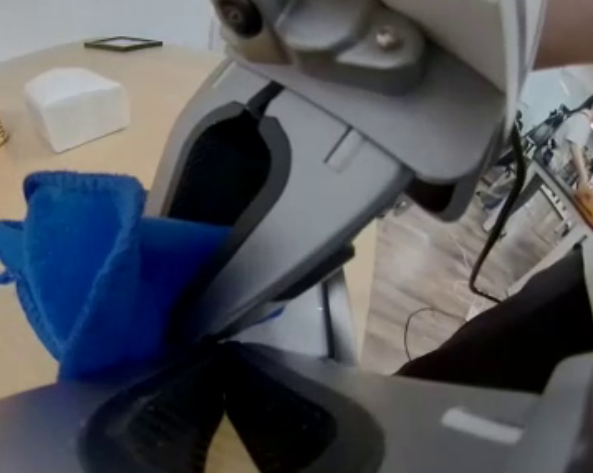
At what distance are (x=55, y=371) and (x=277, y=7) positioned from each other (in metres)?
0.187

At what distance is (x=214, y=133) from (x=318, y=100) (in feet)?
0.175

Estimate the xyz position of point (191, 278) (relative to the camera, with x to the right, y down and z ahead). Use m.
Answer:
(-0.044, 0.019, 0.099)

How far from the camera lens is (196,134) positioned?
0.352ft

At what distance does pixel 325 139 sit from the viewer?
8.4 centimetres

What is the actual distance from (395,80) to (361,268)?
14.7 centimetres

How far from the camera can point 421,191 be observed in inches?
4.72

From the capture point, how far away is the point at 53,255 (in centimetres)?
5.6

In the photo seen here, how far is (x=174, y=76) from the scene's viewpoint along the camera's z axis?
37.7 centimetres

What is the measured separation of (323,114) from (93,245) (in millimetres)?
90

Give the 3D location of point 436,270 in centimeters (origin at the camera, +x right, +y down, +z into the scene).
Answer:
(78.8, 18.7, 140.6)

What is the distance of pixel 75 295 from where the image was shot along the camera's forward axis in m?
0.057

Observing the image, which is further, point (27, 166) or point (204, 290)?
point (27, 166)

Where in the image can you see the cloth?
(96,270)

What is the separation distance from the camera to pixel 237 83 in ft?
0.337

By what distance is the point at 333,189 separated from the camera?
8.3cm

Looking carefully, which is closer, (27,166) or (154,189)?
(154,189)

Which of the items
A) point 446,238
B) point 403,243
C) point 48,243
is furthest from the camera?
point 446,238
